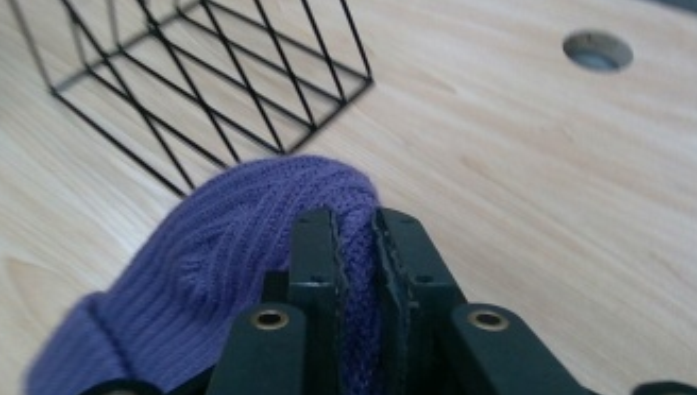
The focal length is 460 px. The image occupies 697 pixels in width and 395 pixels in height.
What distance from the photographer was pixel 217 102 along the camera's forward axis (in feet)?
1.097

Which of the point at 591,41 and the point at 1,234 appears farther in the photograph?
the point at 591,41

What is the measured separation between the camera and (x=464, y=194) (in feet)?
0.944

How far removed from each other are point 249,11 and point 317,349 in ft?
1.264

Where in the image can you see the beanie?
(236, 249)

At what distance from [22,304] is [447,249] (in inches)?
9.49

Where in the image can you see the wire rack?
[183, 58]

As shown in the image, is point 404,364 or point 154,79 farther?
point 154,79

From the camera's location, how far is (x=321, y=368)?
7.8cm

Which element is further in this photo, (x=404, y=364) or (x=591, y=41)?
(x=591, y=41)

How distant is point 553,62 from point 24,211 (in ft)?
1.261

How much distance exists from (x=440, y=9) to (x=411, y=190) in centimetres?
19.4

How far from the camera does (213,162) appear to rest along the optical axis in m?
0.298

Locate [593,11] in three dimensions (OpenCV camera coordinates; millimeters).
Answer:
(199, -151, 396)

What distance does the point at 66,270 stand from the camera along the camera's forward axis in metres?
0.254

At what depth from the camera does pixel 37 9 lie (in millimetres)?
414

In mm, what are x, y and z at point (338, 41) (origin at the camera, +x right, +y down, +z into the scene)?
(-8, -125, 376)

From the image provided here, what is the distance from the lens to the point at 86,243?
26.5 centimetres

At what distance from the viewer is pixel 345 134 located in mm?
316
